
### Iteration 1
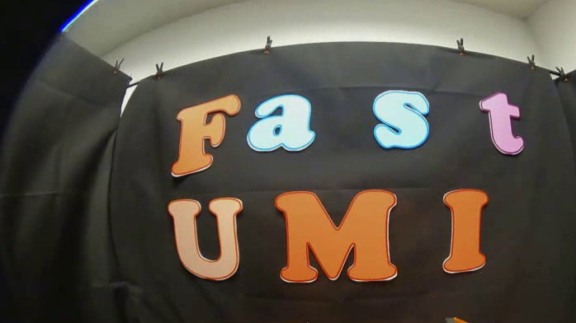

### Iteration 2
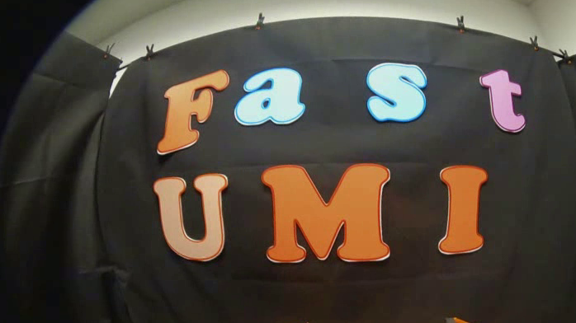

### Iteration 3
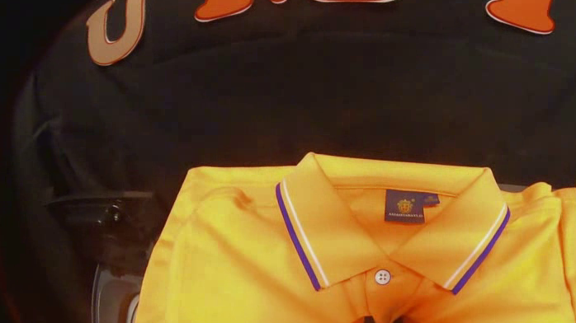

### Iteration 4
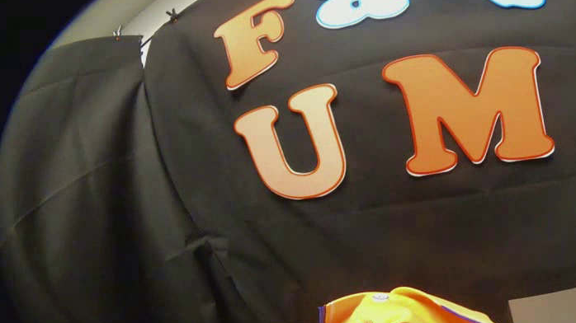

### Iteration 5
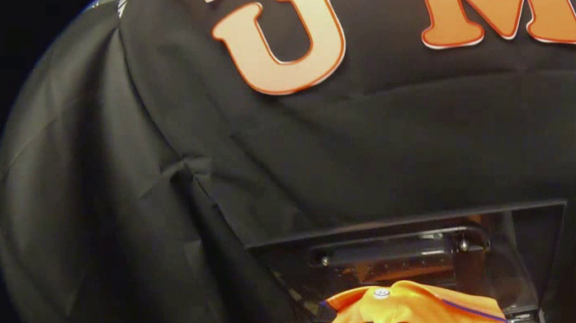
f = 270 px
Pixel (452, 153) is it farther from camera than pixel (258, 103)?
No
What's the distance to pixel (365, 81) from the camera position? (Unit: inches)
About 21.9 in
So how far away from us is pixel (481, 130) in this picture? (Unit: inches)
About 18.9 in
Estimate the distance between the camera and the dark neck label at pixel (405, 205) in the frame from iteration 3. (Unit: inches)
About 7.2 in
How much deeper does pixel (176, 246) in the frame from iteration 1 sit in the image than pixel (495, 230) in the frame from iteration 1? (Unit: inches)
About 11.8 in
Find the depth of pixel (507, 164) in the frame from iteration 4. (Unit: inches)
About 18.9 in
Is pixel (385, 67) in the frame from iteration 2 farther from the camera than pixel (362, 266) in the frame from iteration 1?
Yes
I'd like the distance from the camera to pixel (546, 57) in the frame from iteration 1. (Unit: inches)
About 35.3 in
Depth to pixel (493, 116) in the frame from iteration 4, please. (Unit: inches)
About 18.9 in
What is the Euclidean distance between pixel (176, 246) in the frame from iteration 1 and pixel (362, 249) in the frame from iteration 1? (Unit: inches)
About 27.9 in
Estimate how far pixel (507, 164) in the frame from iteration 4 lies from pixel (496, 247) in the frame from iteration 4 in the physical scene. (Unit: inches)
About 10.7 in
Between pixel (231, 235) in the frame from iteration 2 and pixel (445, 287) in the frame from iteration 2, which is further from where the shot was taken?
Pixel (231, 235) in the frame from iteration 2
